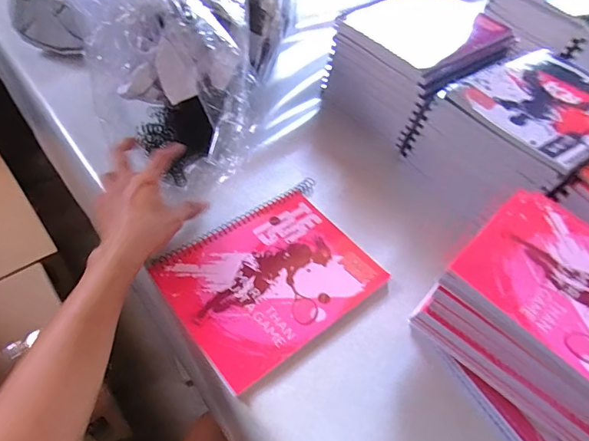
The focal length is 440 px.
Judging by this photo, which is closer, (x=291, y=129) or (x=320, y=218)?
(x=320, y=218)

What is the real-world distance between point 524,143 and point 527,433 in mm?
265

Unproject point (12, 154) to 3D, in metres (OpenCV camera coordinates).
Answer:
(-0.916, -0.215, 1.350)

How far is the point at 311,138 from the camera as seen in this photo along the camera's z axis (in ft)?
2.010

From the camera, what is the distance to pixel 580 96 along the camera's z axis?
52.6 cm

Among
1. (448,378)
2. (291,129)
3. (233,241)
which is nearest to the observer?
(448,378)

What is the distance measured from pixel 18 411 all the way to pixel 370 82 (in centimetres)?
51.9

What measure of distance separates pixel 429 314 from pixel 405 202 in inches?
7.97

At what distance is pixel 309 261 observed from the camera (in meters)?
0.458

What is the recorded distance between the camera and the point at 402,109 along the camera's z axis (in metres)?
0.565

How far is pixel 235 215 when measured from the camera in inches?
18.97

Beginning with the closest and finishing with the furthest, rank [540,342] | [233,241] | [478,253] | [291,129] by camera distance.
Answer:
[540,342] → [478,253] → [233,241] → [291,129]

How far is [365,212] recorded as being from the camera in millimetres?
532

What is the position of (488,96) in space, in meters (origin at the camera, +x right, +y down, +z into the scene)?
(0.210, -0.136, 0.501)

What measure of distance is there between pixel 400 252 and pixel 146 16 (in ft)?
1.245

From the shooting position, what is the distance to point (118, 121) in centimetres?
48.5

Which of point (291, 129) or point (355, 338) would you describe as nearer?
point (355, 338)

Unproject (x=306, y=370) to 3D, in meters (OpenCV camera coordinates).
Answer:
(0.009, 0.133, 0.392)

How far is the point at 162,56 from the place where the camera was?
16.96 inches

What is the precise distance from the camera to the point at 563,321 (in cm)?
33.7

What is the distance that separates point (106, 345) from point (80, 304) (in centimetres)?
3.9

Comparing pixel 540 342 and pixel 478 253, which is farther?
pixel 478 253

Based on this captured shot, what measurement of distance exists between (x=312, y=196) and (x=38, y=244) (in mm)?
771
